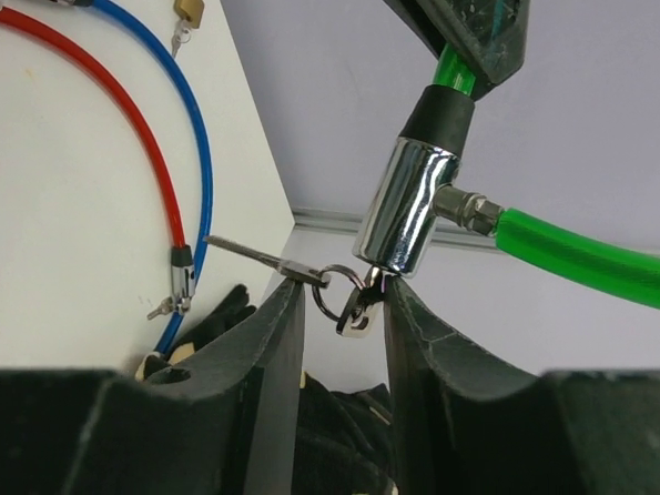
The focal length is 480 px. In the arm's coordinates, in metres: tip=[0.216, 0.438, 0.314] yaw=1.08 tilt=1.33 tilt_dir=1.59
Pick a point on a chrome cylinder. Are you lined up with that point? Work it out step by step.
Chrome cylinder: at (398, 223)
Spot straight below the gripper: (344, 284)
Error right in the picture ≈ 0.003 m
Error up in the picture ≈ 0.021 m
Picture right, in the arm's axes = (cos(yaw), sin(yaw)) = (cos(1.08), sin(1.08)) = (0.471, 0.882)
Picture up, in the arm's axes = (-sin(yaw), cos(yaw)) = (-0.882, 0.471)
Move = error right × picture right + error up × picture up = 0.003 × (0.471, 0.882) + 0.021 × (-0.882, 0.471) = (-0.017, 0.013) m
Target = tip + move = (0.216, 0.438) + (-0.017, 0.013) = (0.199, 0.451) m
Distance to move = √((-0.017)² + 0.013²) = 0.021 m
Lined up (within 0.02 m)? 0.021 ≥ 0.02, so no
